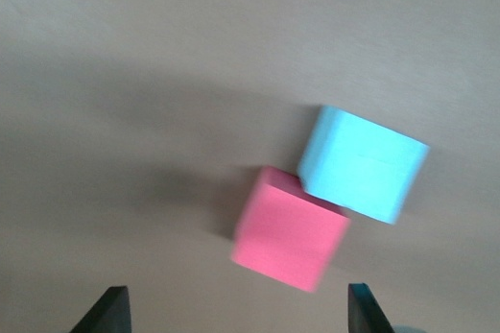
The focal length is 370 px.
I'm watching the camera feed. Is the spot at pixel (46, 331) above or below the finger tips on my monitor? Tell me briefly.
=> The spot at pixel (46, 331) appears below the finger tips in the shot.
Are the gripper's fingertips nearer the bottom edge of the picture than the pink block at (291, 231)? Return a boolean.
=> True.
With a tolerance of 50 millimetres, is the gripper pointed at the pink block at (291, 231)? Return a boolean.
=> True
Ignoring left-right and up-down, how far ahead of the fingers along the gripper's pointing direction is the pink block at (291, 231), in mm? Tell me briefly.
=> Around 83 millimetres to go.
